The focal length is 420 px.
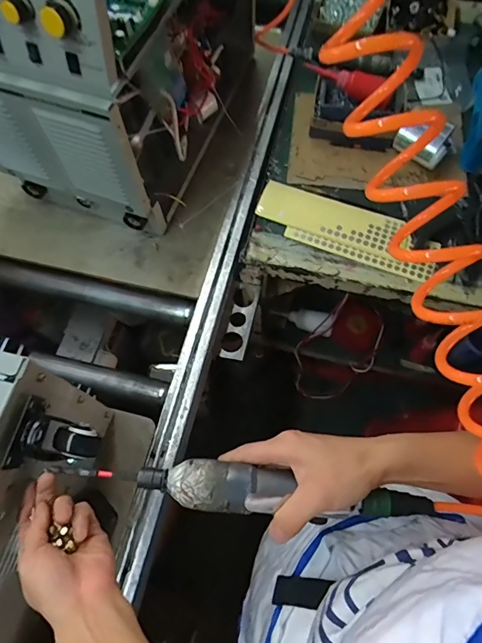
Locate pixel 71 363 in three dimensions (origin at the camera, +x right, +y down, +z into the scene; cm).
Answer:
(-28.4, 7.0, 70.5)

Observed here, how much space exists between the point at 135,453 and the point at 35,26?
54.6 centimetres

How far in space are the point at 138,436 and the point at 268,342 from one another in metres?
0.524

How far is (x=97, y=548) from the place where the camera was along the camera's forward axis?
15.30 inches

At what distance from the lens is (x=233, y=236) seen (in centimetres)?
76.8

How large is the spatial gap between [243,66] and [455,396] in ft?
2.991

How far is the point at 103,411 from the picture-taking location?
0.617m

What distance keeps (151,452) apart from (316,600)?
33.6 cm

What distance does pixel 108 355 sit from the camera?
93.7cm

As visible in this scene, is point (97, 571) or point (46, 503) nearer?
point (97, 571)

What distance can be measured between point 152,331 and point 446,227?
30.61 inches

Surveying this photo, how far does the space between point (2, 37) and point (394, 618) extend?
0.642 meters

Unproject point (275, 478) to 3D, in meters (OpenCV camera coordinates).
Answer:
(0.029, 0.135, 0.362)

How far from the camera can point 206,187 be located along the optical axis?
2.792ft

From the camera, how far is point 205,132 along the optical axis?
2.703 feet

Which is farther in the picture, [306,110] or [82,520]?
[306,110]

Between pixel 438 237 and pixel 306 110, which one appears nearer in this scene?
pixel 438 237

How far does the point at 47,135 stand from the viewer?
22.40 inches

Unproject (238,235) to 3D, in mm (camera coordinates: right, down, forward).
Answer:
(-4, -156, 761)

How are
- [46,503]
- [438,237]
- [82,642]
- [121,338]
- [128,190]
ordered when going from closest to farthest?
[82,642] < [46,503] < [128,190] < [438,237] < [121,338]

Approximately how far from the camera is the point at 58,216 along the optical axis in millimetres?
787

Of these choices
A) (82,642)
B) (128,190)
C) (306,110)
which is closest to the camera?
(82,642)

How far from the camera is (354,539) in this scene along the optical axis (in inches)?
15.41
